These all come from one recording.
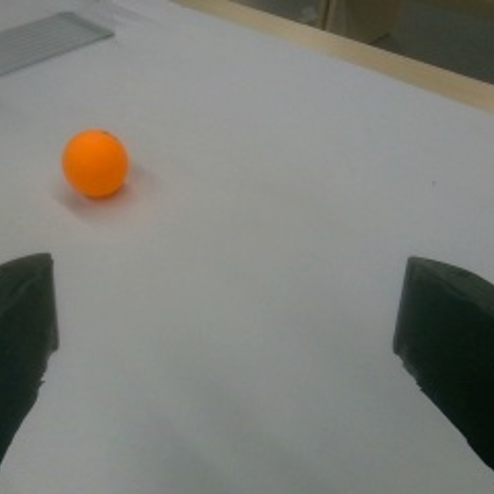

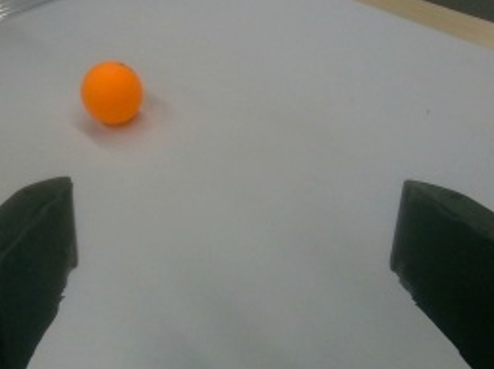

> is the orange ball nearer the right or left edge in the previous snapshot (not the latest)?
Left
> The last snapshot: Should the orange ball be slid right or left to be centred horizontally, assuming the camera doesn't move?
Right
